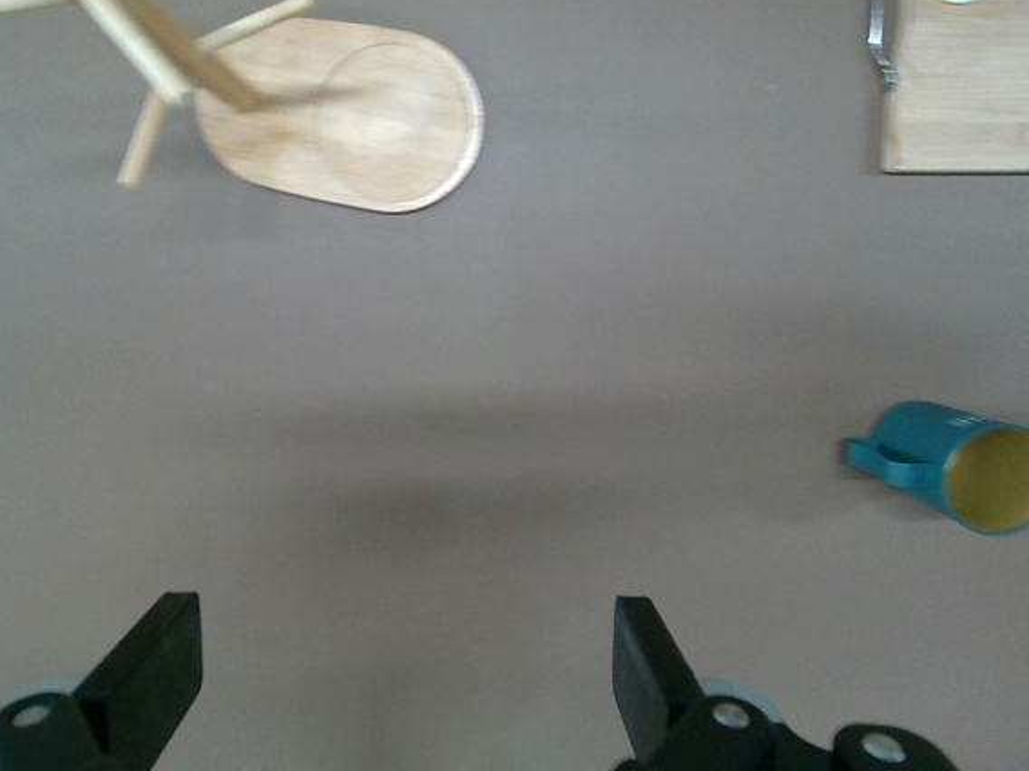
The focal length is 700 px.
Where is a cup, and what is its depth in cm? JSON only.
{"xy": [962, 462], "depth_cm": 53.0}
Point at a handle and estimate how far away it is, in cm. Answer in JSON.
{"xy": [903, 473], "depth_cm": 49.7}
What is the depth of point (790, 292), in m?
0.557
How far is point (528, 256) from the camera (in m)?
0.554
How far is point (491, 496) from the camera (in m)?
0.580
